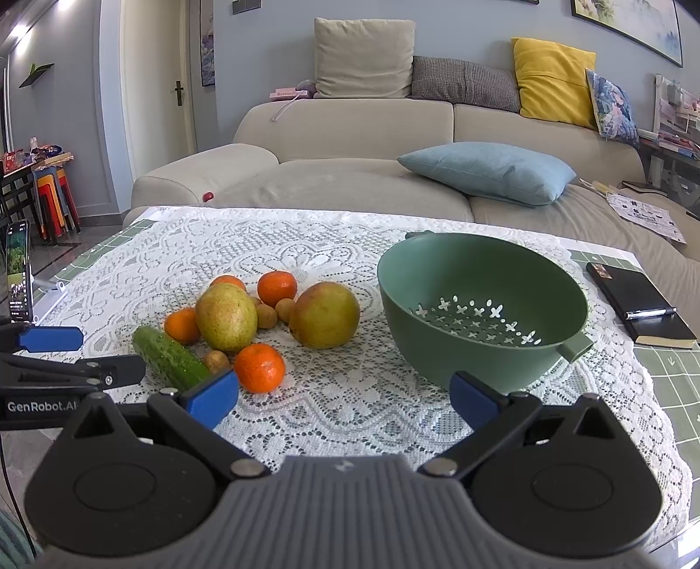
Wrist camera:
what is distance of the spot at x=521, y=335 to the camera
Answer:
31.9 cm.
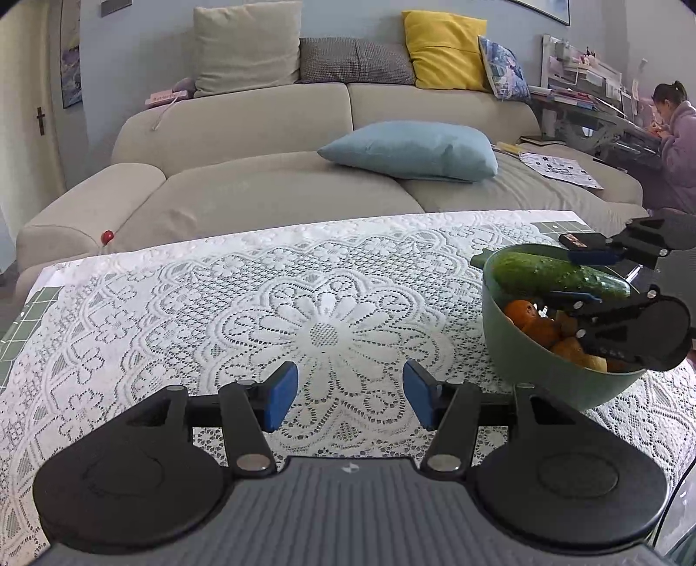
what is distance of the spot at x=356, y=60 to the camera
Answer:
107.8 cm.
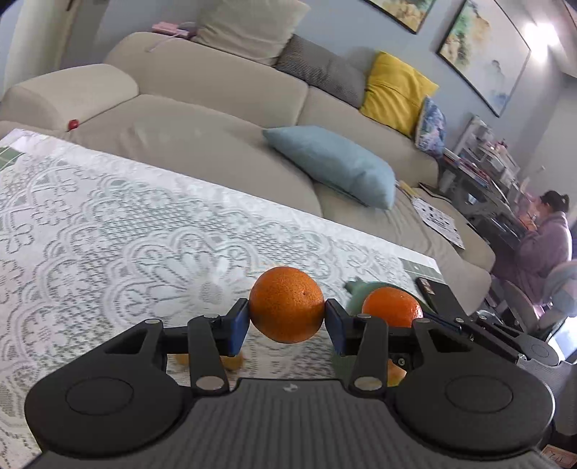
what is distance of the spot at x=149, y=353 to the camera
Answer:
6.9 cm.
